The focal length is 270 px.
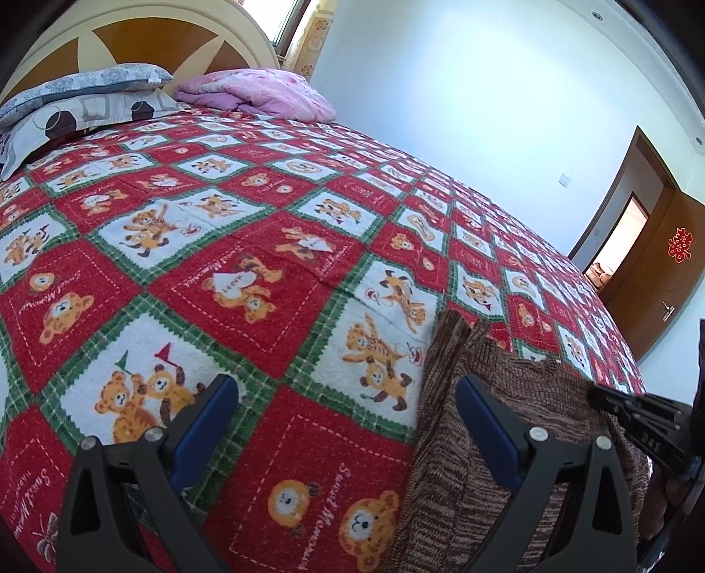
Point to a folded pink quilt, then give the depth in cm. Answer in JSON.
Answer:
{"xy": [260, 92], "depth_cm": 66.5}

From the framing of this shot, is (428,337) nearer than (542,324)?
Yes

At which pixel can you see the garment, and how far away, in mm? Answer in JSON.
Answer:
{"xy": [447, 463], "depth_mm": 111}

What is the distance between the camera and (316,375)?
0.447 ft

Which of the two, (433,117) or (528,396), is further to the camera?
(433,117)

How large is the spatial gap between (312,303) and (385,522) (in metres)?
0.134

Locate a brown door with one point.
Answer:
[651,264]

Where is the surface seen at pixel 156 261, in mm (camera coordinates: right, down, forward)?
(-123, -25, 143)

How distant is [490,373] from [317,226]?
0.198 meters

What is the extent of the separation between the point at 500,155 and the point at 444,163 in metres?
0.460

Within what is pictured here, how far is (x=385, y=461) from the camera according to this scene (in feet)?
0.381

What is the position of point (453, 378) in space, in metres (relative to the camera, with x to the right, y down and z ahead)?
(0.066, 0.048, 0.150)

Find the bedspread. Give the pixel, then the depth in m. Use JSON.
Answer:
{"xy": [220, 264], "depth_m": 0.166}

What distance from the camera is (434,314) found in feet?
0.752

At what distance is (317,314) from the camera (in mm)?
167

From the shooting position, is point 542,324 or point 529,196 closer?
point 542,324

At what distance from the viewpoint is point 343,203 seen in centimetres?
31.7

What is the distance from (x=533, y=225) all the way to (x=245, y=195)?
7.404 feet

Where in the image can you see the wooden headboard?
(146, 39)

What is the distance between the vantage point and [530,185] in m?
1.592

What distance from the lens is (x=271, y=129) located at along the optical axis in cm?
54.1

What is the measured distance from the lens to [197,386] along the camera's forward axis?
10.2 cm
